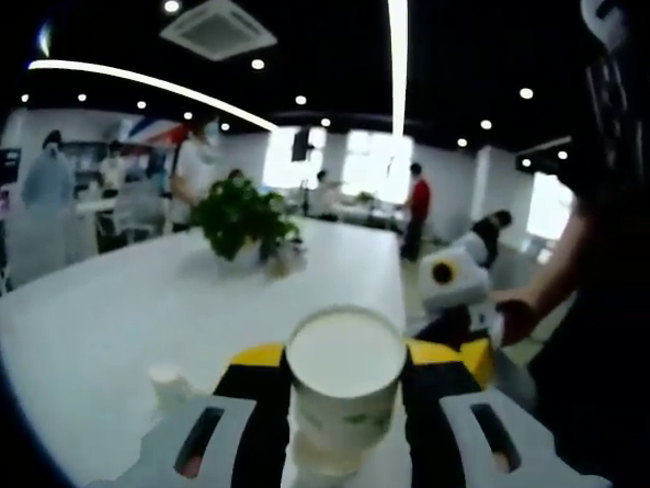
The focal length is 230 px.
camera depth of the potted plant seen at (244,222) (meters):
0.70
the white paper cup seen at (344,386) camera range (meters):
0.08
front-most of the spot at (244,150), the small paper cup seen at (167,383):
small paper cup seen at (167,383)
